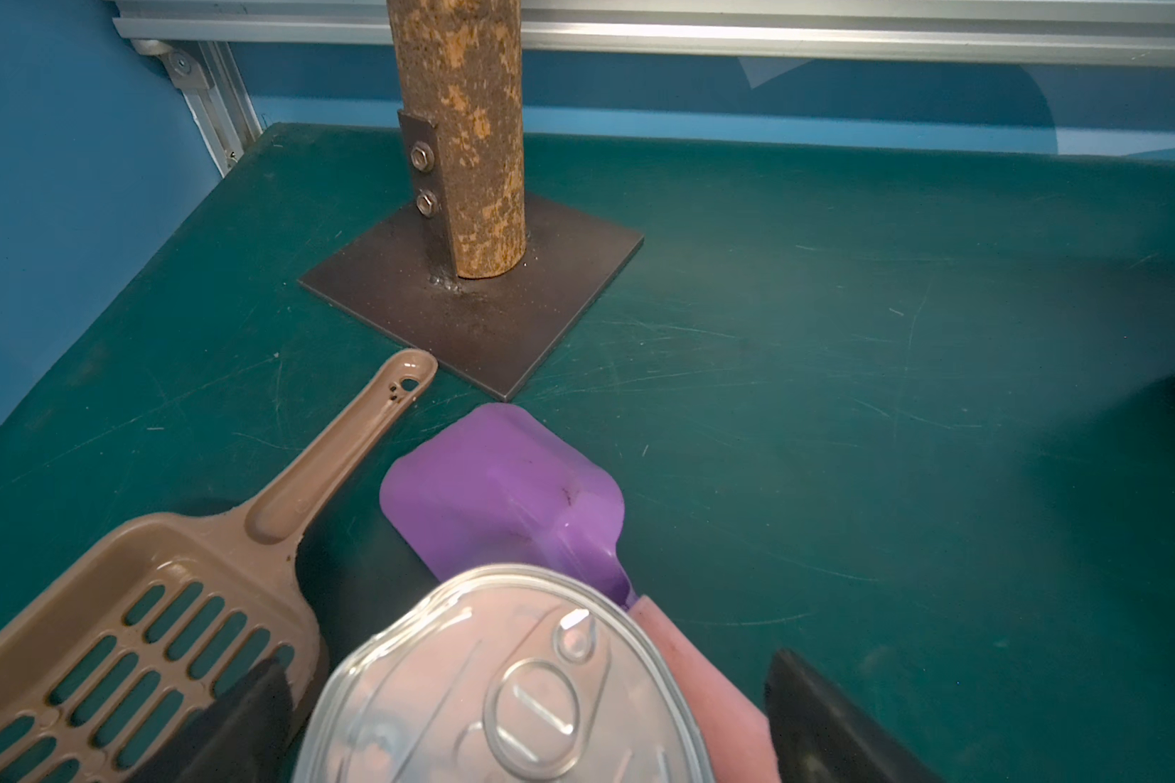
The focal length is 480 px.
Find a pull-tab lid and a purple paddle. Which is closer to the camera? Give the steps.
Pull-tab lid: at (515, 683), depth ≈ 9.4 cm
Purple paddle: at (492, 494), depth ≈ 16.4 cm
Depths: 9.4 < 16.4
Closer: pull-tab lid
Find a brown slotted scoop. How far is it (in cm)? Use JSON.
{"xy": [179, 600], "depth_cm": 15.8}
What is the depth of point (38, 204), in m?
0.283
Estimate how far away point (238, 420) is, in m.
0.209
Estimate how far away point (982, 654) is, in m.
0.151
